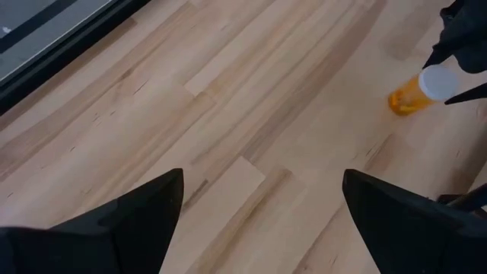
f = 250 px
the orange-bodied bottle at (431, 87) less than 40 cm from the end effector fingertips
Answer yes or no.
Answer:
yes
